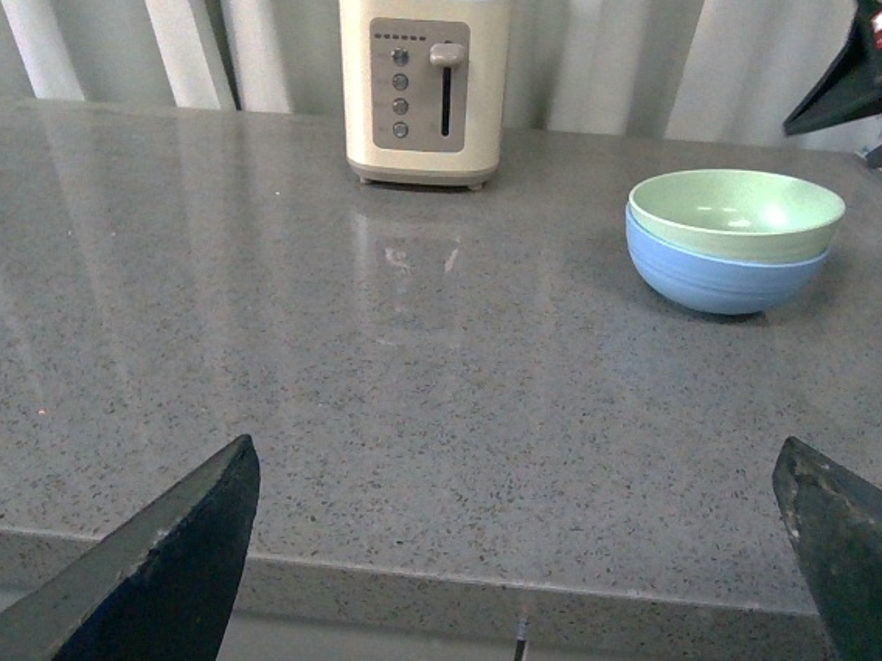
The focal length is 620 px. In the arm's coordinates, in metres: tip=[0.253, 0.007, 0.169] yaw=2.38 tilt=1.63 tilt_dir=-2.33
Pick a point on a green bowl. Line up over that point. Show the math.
Green bowl: pixel (730, 214)
Spot straight below the gripper: below the picture
Error right in the picture ≈ 0.202 m
Error up in the picture ≈ 0.374 m
Picture right, in the arm's axes = (cos(yaw), sin(yaw)) = (cos(2.38), sin(2.38)) = (-0.724, 0.690)
Picture up, in the arm's axes = (-sin(yaw), cos(yaw)) = (-0.690, -0.724)
Move = error right × picture right + error up × picture up = 0.202 × (-0.724, 0.690) + 0.374 × (-0.690, -0.724) = (-0.404, -0.131) m
Target = tip + move = (0.253, 0.007) + (-0.404, -0.131) = (-0.151, -0.124) m
Length of the move = √((-0.404)² + (-0.131)²) = 0.425 m
Lined up to begin with (within 0.02 m)? 0.425 ≥ 0.02, so no
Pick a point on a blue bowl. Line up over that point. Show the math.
Blue bowl: pixel (699, 281)
Spot straight below the gripper: below the picture
Error right in the picture ≈ 0.150 m
Error up in the picture ≈ 0.284 m
Picture right, in the arm's axes = (cos(yaw), sin(yaw)) = (cos(2.38), sin(2.38)) = (-0.724, 0.690)
Picture up, in the arm's axes = (-sin(yaw), cos(yaw)) = (-0.690, -0.724)
Move = error right × picture right + error up × picture up = 0.150 × (-0.724, 0.690) + 0.284 × (-0.690, -0.724) = (-0.305, -0.102) m
Target = tip + move = (0.253, 0.007) + (-0.305, -0.102) = (-0.052, -0.095) m
Length of the move = √((-0.305)² + (-0.102)²) = 0.322 m
Lined up to begin with (within 0.02 m)? 0.322 ≥ 0.02, so no
